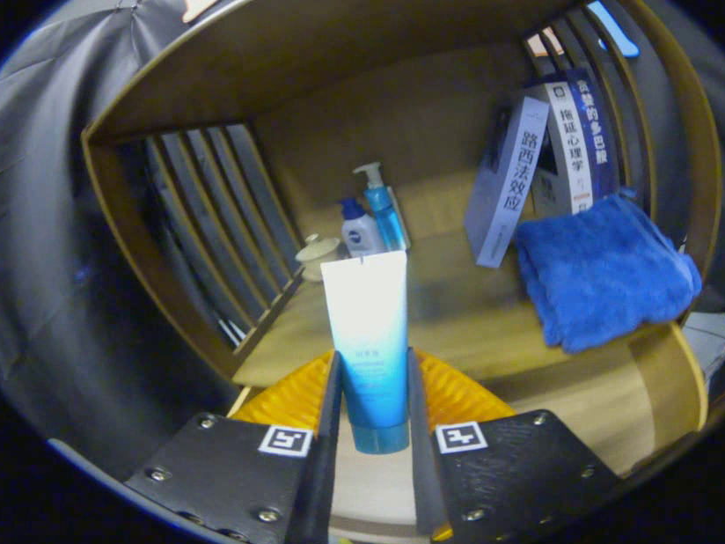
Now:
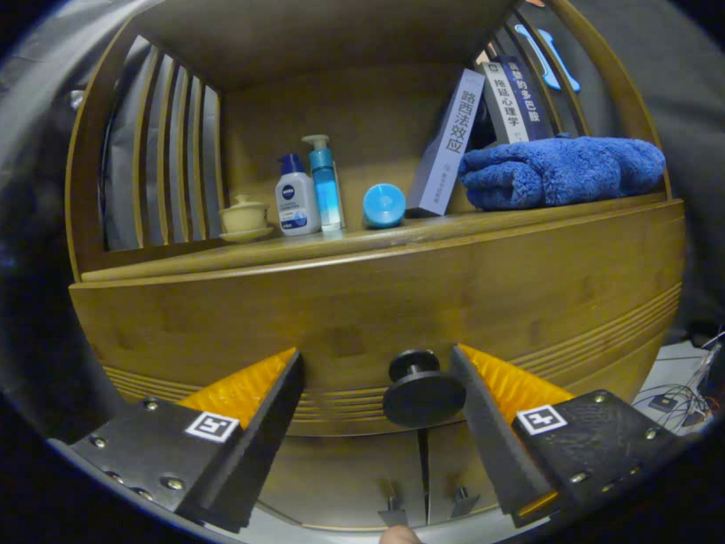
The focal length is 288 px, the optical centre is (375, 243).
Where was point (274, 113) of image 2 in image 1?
[312, 135]
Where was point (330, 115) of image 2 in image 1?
[374, 128]
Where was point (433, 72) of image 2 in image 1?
[483, 60]
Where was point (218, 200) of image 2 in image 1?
[289, 233]
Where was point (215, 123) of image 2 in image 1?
[254, 154]
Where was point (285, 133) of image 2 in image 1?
[330, 153]
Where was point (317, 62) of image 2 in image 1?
[335, 71]
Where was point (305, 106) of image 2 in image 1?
[342, 124]
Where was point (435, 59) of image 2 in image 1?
[476, 38]
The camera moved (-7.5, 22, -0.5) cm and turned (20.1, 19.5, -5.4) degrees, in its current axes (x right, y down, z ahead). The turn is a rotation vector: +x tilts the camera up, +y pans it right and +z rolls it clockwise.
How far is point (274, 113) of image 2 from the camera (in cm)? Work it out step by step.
Same point in image 1: (312, 135)
Lens distortion: too large to triangulate
Estimated depth ≈ 49.1 cm
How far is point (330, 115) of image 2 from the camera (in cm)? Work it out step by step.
Same point in image 1: (374, 128)
Lens distortion: too large to triangulate
Estimated depth ≈ 49.6 cm
